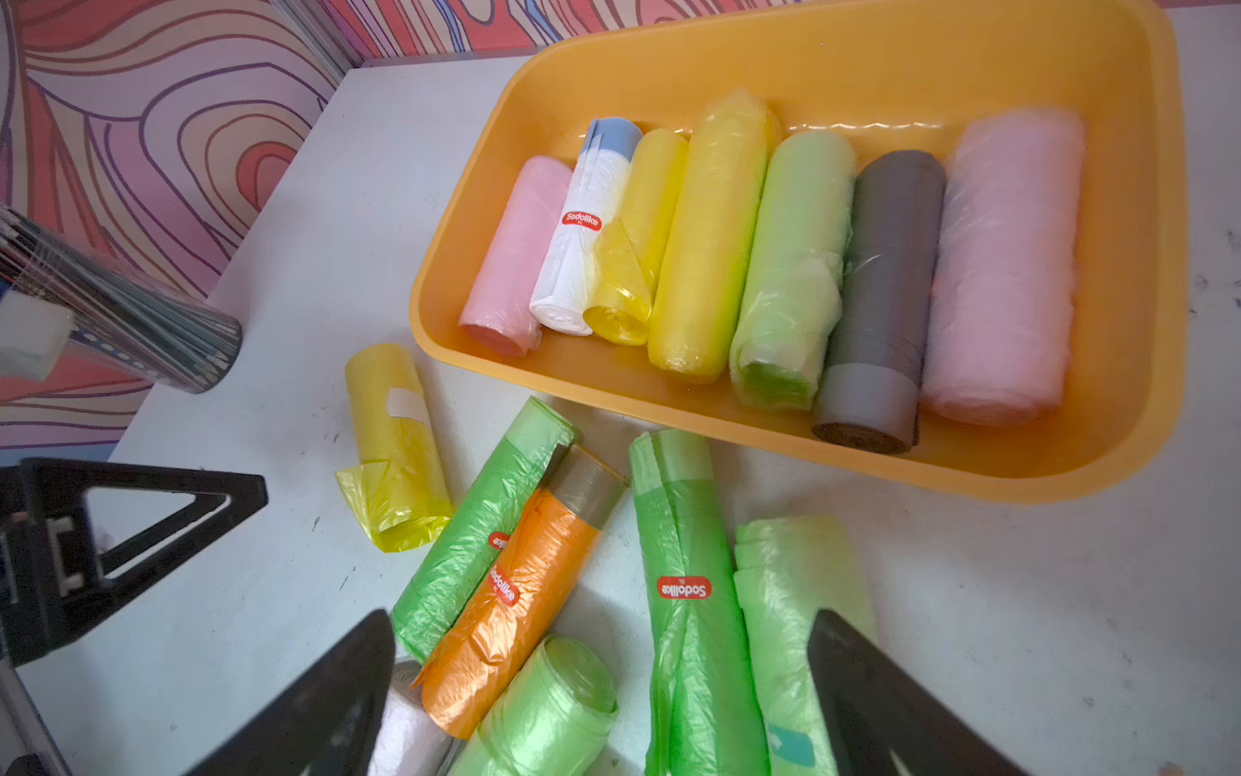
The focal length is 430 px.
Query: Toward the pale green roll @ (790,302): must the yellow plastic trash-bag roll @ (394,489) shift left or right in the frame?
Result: Right.
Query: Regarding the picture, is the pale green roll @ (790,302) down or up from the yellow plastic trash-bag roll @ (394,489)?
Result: Up.
